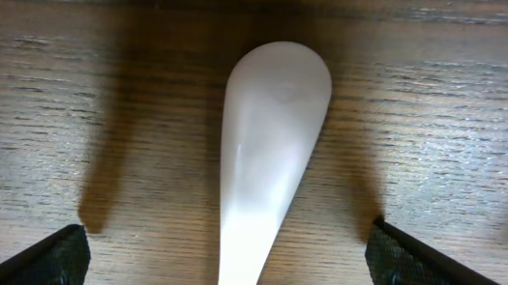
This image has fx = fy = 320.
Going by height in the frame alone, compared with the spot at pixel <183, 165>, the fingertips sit lower.
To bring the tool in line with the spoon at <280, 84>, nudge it right.
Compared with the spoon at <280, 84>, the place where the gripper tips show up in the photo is lower.
